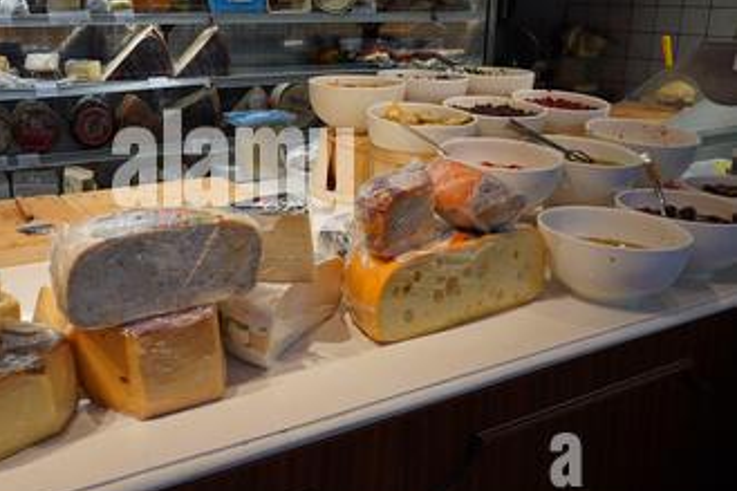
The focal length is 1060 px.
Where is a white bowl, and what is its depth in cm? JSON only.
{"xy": [612, 258], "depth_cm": 142.9}
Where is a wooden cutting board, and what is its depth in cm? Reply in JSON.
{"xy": [3, 220], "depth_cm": 188.7}
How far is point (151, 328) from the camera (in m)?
1.20
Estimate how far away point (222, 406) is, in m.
1.25
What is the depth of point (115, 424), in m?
1.22
